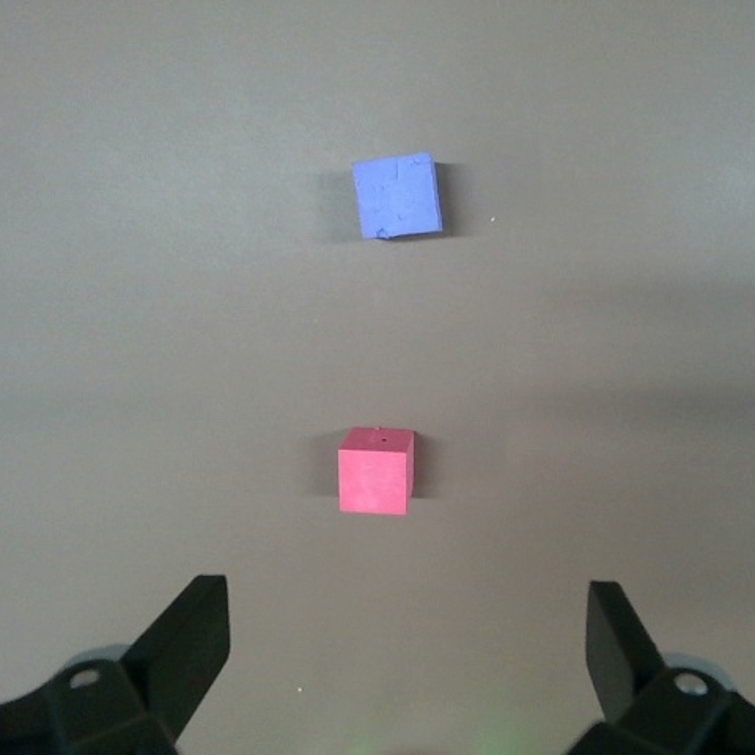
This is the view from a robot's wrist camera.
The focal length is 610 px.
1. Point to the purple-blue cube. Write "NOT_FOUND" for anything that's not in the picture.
397,197
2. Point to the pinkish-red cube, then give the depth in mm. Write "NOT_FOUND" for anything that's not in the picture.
376,472, 530 millimeters
